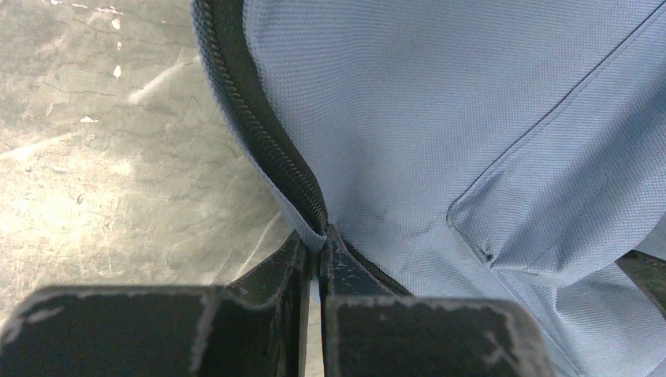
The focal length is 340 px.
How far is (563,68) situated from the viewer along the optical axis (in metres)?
0.147

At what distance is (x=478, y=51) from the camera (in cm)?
13.8

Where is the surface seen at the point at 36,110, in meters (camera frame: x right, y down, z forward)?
(-0.103, -0.027, 0.117)

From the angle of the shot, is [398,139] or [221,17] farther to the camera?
[398,139]

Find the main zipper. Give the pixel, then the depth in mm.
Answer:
(262, 130), 106 mm

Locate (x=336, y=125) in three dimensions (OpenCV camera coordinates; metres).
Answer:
(0.001, -0.024, 0.129)

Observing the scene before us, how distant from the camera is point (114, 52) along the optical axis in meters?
0.120

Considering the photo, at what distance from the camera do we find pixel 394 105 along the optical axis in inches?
5.45

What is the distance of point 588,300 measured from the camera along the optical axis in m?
0.182

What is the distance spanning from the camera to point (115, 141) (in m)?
0.130

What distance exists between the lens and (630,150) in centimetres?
14.4

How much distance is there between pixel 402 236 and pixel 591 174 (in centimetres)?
8.8

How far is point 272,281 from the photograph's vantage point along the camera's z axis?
0.084 meters

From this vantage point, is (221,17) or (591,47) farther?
(591,47)

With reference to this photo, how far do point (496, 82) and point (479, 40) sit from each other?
0.020 meters

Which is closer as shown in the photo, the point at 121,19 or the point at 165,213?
the point at 121,19

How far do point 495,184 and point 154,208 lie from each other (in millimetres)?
151

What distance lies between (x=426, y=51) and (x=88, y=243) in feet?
0.517
